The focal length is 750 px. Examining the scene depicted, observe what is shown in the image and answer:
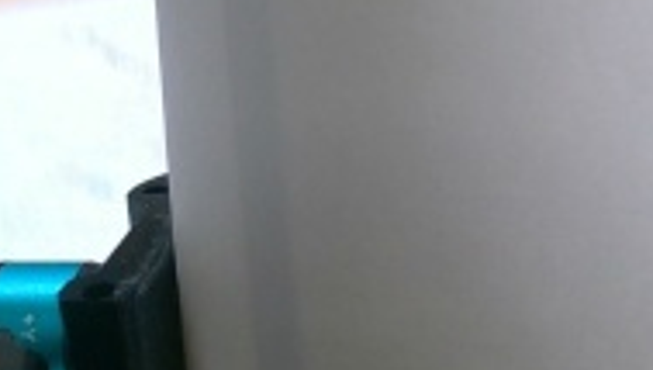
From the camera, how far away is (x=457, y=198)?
0.206ft

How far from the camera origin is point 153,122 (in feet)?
0.76

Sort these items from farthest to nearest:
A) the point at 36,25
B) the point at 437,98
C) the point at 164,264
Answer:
the point at 36,25 > the point at 164,264 > the point at 437,98

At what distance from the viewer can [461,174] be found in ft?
0.20

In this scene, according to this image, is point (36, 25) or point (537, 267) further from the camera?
point (36, 25)

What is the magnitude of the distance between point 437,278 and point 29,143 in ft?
0.59

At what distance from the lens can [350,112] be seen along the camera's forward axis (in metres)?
0.06

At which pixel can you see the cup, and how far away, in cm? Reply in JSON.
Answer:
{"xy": [461, 216], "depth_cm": 6.3}

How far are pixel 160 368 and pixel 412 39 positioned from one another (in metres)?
0.04

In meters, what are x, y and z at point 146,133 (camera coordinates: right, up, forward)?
(-0.053, 0.015, 0.225)

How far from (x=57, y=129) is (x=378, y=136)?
0.18 m

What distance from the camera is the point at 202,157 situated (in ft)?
0.24

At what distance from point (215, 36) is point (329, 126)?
0.01 m

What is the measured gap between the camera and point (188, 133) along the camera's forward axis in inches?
2.95

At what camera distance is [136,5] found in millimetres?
294

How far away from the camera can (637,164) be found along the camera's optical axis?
64mm

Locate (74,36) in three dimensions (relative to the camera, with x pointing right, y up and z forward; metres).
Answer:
(-0.089, 0.052, 0.271)
